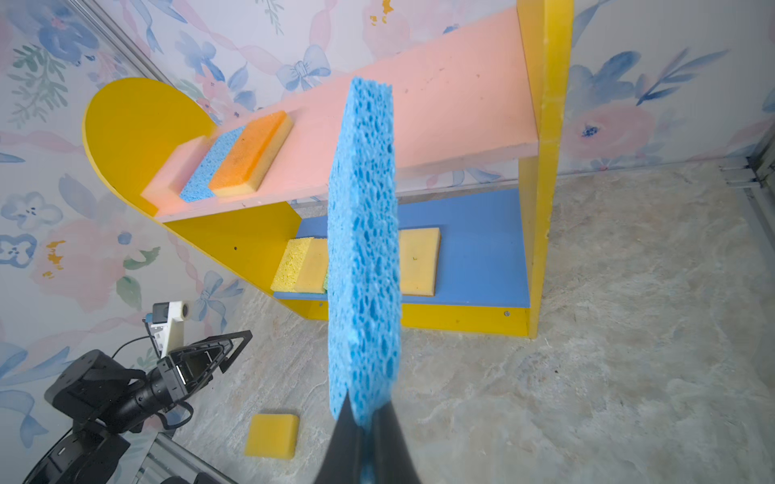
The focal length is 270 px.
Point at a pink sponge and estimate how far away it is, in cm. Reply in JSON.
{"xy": [162, 190], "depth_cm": 36.8}
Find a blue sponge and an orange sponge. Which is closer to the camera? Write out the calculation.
Blue sponge: pixel (195, 192), depth ≈ 35.5 cm
Orange sponge: pixel (238, 177), depth ≈ 30.2 cm
Comparison: 30.2 < 35.5
Closer: orange sponge
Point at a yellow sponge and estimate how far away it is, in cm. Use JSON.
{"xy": [273, 432], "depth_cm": 55.6}
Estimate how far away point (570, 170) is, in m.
0.62
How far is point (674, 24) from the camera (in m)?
0.39
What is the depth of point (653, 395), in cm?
37.6
